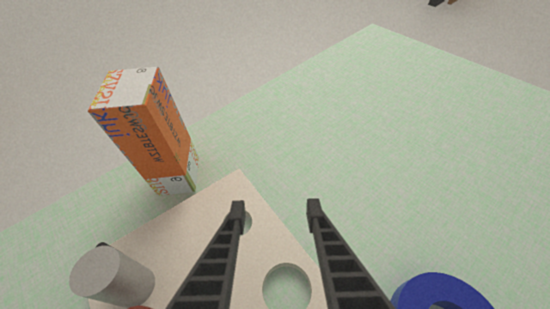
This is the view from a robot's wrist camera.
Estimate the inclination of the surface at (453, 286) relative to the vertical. 90°
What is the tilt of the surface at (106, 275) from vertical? 90°
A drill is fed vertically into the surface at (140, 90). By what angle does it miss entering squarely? 0°
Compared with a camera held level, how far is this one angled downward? 52°
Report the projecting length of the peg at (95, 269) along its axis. 5.2 centimetres
